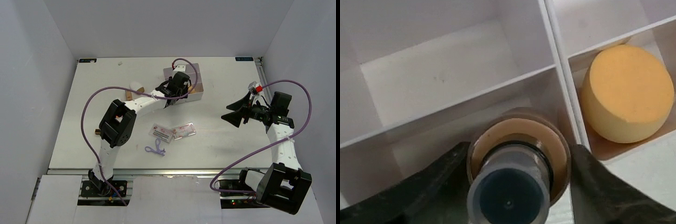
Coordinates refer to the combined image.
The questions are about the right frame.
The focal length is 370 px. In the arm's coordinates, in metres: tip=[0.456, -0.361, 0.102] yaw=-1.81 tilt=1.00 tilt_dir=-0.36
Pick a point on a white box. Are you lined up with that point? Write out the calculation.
White box: pixel (540, 6)
Where the gripper would land if lowered straight down: (520, 151)
Gap right in the picture ≈ 0.003 m
Gap up in the picture ≈ 0.051 m
Picture right, in the arm's axes = (cos(yaw), sin(yaw)) = (cos(-1.81), sin(-1.81)) = (-0.237, -0.972)
Picture up, in the arm's axes = (-sin(yaw), cos(yaw)) = (0.972, -0.237)
Move = gap right × picture right + gap up × picture up = 0.003 × (-0.237, -0.972) + 0.051 × (0.972, -0.237) = (0.049, -0.015) m
Goal = tip + move = (0.456, -0.361) + (0.049, -0.015) = (0.505, -0.376) m
Length of the move = √(0.049² + (-0.015)²) = 0.051 m
Lined up (within 0.02 m)? 0.051 ≥ 0.02, so no
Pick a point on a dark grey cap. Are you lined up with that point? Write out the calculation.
Dark grey cap: pixel (510, 195)
Where the gripper would land if lowered straight down: (520, 151)
Gap right in the picture ≈ -0.009 m
Gap up in the picture ≈ -0.013 m
Picture right, in the arm's axes = (cos(yaw), sin(yaw)) = (cos(-1.81), sin(-1.81)) = (-0.237, -0.972)
Picture up, in the arm's axes = (-sin(yaw), cos(yaw)) = (0.972, -0.237)
Move = gap right × picture right + gap up × picture up = -0.009 × (-0.237, -0.972) + (-0.013) × (0.972, -0.237) = (-0.011, 0.012) m
Goal = tip + move = (0.456, -0.361) + (-0.011, 0.012) = (0.445, -0.349) m
Length of the move = √((-0.011)² + 0.012²) = 0.016 m
Lined up (within 0.02 m)? 0.016 < 0.02, so yes
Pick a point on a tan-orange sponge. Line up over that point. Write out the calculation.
Tan-orange sponge: pixel (626, 93)
Where the gripper would land if lowered straight down: (520, 151)
Gap right in the picture ≈ 0.044 m
Gap up in the picture ≈ 0.024 m
Picture right, in the arm's axes = (cos(yaw), sin(yaw)) = (cos(-1.81), sin(-1.81)) = (-0.237, -0.972)
Picture up, in the arm's axes = (-sin(yaw), cos(yaw)) = (0.972, -0.237)
Move = gap right × picture right + gap up × picture up = 0.044 × (-0.237, -0.972) + 0.024 × (0.972, -0.237) = (0.013, -0.048) m
Goal = tip + move = (0.456, -0.361) + (0.013, -0.048) = (0.469, -0.409) m
Length of the move = √(0.013² + (-0.048)²) = 0.050 m
Lined up before moving (within 0.02 m)? 0.050 ≥ 0.02, so no
